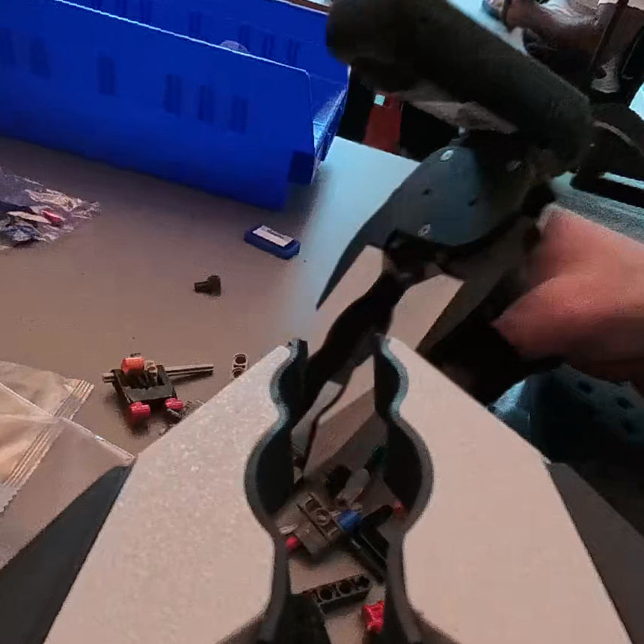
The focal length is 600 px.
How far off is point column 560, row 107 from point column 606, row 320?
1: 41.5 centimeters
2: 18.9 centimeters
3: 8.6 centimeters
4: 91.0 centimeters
3: 8.6 centimeters
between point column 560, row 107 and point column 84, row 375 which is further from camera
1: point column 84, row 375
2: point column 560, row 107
1: point column 84, row 375
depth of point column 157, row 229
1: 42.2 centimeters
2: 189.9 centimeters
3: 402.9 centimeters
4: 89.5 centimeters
1: 42.2 centimeters
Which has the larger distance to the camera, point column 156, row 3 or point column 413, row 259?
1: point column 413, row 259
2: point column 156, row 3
2: point column 156, row 3
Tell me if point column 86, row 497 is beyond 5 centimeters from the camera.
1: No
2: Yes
2: Yes
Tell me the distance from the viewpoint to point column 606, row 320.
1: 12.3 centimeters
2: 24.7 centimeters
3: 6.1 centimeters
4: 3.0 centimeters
2: 24.7 centimeters
